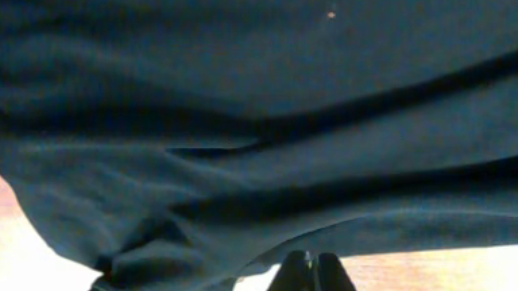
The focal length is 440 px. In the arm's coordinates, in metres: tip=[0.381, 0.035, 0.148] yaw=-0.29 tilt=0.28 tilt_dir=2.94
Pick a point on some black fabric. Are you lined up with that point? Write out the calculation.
Black fabric: at (346, 65)
Where the gripper would land: (396, 54)
Gap right in the picture ~ -0.027 m
Gap up in the picture ~ -0.009 m
Picture right, in the arm's axes = (cos(yaw), sin(yaw)) = (cos(-0.29), sin(-0.29)) = (0.958, -0.286)
Picture up, in the arm's axes = (-sin(yaw), cos(yaw)) = (0.286, 0.958)
Move = gap right * picture right + gap up * picture up = -0.027 * (0.958, -0.286) + (-0.009) * (0.286, 0.958) = (-0.028, -0.001) m
Goal = tip + move = (0.381, 0.035) + (-0.028, -0.001) = (0.353, 0.034) m
Distance to move = sqrt((-0.028)**2 + (-0.001)**2) = 0.028 m
Lined up (within 0.02 m)? 0.028 >= 0.02, so no
